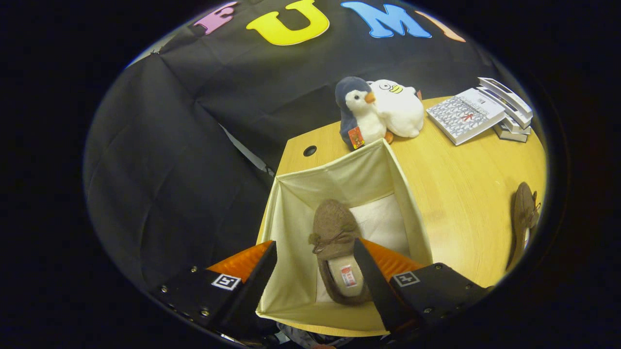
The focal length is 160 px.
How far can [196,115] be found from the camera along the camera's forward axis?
571 millimetres

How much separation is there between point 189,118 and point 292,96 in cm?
51.7

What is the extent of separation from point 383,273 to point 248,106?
82.6cm

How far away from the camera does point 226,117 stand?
68.5 centimetres

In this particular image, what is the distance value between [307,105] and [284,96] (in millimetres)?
114

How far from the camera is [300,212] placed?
0.298 meters

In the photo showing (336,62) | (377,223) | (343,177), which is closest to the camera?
(343,177)

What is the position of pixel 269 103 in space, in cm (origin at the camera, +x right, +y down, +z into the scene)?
(-20.6, -40.9, 63.7)

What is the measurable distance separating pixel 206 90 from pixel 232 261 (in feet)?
2.887

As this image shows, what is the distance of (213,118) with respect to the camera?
2.194 feet

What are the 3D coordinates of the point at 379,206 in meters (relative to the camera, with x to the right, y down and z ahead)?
(0.132, 0.060, 0.304)

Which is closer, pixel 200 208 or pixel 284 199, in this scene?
pixel 284 199

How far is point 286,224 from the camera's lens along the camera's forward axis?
0.825 feet

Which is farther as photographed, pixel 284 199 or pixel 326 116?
pixel 326 116

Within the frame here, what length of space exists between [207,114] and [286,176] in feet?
2.457

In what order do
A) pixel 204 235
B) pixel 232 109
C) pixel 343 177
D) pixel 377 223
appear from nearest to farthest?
1. pixel 343 177
2. pixel 377 223
3. pixel 204 235
4. pixel 232 109

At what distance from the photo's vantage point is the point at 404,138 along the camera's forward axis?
15.13 inches

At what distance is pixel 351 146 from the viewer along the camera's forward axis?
38.3 centimetres

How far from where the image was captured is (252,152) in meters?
0.899

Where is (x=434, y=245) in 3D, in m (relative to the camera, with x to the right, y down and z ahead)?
(0.225, 0.139, 0.211)

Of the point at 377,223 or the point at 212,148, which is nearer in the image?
the point at 377,223

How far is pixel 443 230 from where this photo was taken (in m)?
0.215

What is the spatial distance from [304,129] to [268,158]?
0.336m
